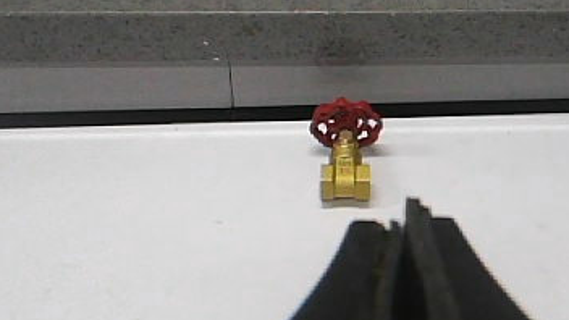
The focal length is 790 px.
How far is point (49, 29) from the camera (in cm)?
55.6
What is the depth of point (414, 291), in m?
0.11
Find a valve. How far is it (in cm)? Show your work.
Pixel: (345, 125)
Endpoints: (333, 199), (350, 100)
Size in pixels = sqrt((350 - 333)**2 + (199 - 100)**2) = 100 px
Actual size ~ 7.2 cm
Distance = focal length * actual size / size in pixels = 790 * 7.2 / 100 = 56.9 cm
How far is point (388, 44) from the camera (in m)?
0.58
